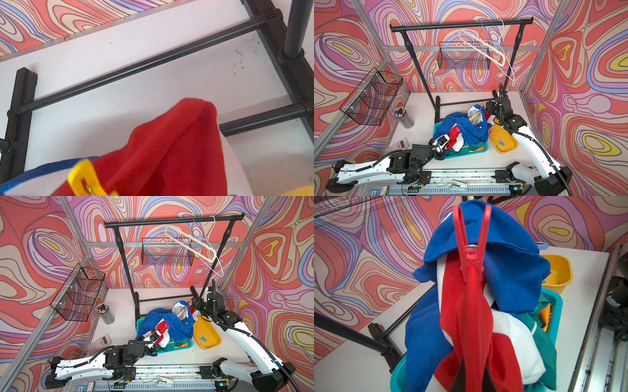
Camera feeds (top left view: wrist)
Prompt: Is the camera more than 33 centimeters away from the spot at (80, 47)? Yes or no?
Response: yes

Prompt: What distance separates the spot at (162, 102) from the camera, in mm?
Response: 453 millimeters

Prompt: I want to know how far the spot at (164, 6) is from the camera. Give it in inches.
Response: 22.5 inches

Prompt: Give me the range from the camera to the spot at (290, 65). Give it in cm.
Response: 35.9 centimeters

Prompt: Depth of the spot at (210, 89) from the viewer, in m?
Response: 0.430 meters

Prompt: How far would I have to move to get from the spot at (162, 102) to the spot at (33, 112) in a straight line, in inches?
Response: 13.0 inches

